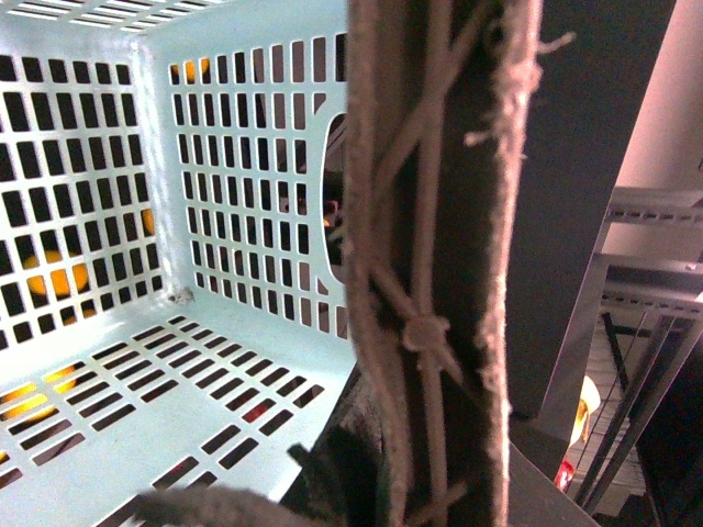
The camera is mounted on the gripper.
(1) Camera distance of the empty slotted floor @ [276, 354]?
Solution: 0.315 m
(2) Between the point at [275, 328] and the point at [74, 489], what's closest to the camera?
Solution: the point at [74, 489]
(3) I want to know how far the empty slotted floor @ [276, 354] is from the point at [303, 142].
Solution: 0.148 m
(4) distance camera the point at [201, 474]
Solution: 0.226 m
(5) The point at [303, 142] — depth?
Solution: 0.268 m
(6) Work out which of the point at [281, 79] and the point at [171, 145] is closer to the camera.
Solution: the point at [281, 79]
